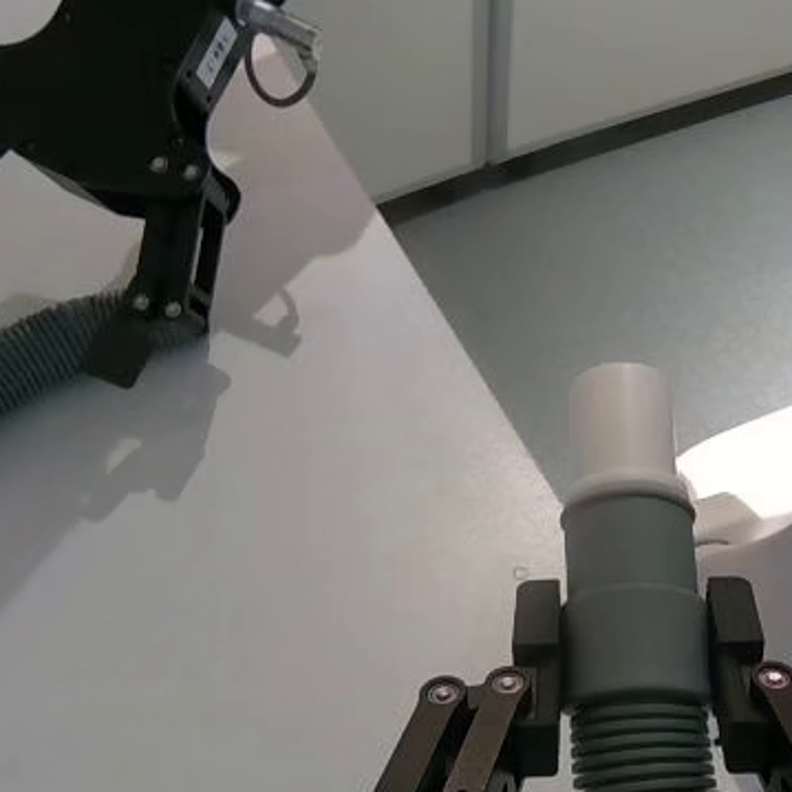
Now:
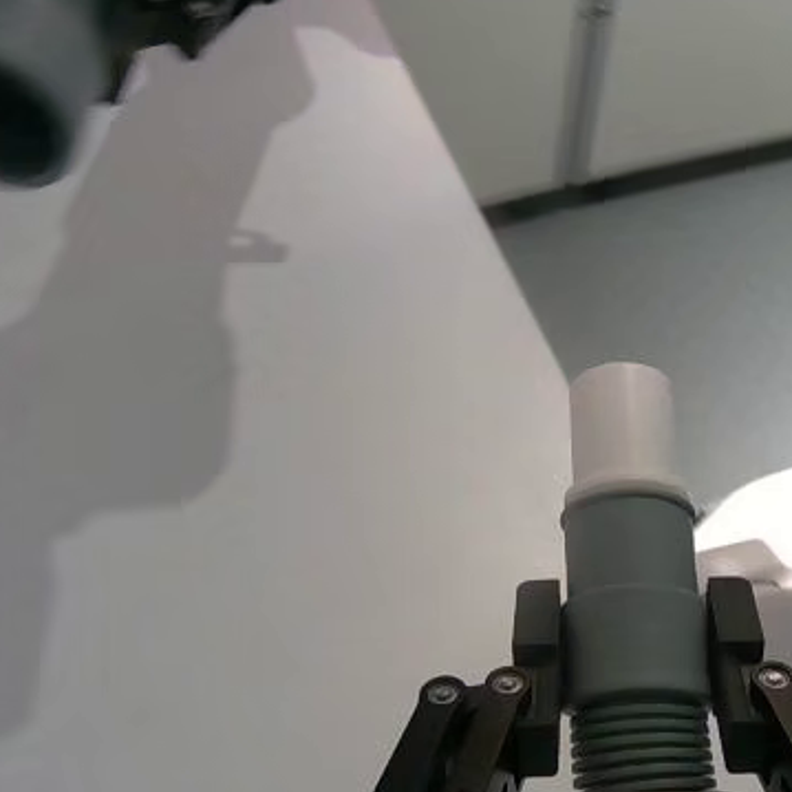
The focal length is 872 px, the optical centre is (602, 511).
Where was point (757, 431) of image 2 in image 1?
[699, 394]
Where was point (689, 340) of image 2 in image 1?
[623, 310]
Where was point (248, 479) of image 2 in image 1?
[151, 490]
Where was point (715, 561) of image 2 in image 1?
hidden
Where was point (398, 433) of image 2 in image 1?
[303, 429]
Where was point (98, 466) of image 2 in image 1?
out of view
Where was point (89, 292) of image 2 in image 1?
out of view
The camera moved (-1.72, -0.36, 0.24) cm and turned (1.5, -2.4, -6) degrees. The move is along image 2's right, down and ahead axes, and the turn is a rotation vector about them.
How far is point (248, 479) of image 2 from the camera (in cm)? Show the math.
Match in image 1: (151, 490)
Lens distortion: small
With the camera's turn undone = (151, 490) rotated by (-1.5, 2.4, 6) degrees = (200, 469)
Shift in x = 200 - 248 = -48 px
Pixels from centre = 200 - 602 = -402 px
Depth = (focal length × move right - pixels from centre × move ahead) / shift = (872 × (-1.72) - (-402) × 0.24) / (-48) = (-1499.84 - (-96.48)) / (-48) = -1403.36 / (-48) = 29.2 cm
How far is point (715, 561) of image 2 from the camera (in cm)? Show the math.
Match in image 1: hidden, so can't triangulate
Depth by eye ≈ 96.6 cm
